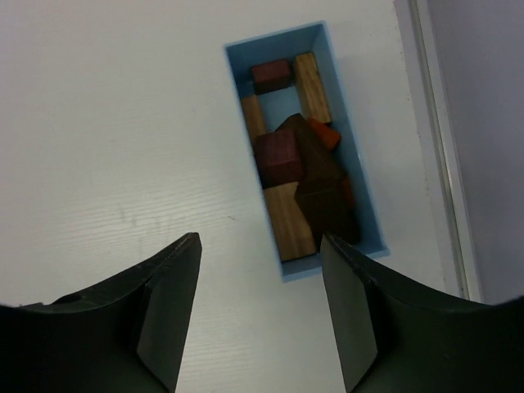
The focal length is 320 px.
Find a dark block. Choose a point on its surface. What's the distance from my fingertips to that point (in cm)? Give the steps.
Where the fingertips would meet: at (259, 240), depth ~ 14.9 cm
Dark block: at (272, 77), depth ~ 26.1 cm
Forward = object depth - fingertip depth = 26.1 - 14.9 = 11.2 cm
Right of the fingertips ~ 1.1 cm
Down from the fingertips ~ -11.6 cm
Distance = sqrt(forward**2 + right**2 + down**2) = sqrt(11.2**2 + 1.1**2 + (-11.6)**2) = 16.2 cm
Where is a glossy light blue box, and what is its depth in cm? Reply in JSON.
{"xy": [284, 44], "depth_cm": 24.1}
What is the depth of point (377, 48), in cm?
29.6
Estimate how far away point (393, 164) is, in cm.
29.1
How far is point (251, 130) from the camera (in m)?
0.259
